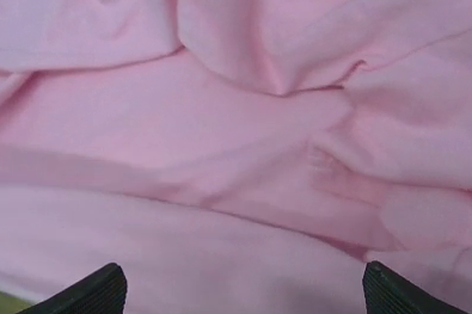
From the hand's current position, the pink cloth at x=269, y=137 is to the right.
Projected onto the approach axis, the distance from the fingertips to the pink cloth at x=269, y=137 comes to 122 millimetres.
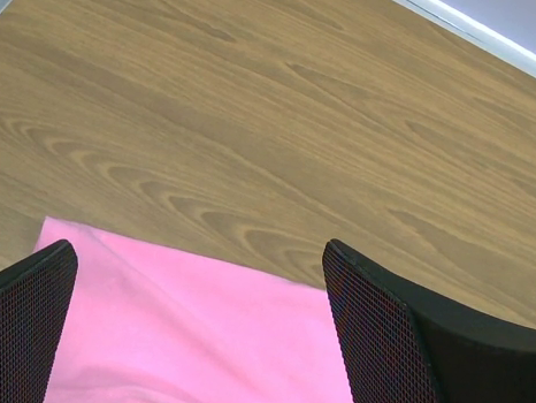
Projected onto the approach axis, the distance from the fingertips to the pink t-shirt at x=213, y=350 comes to 32 millimetres.
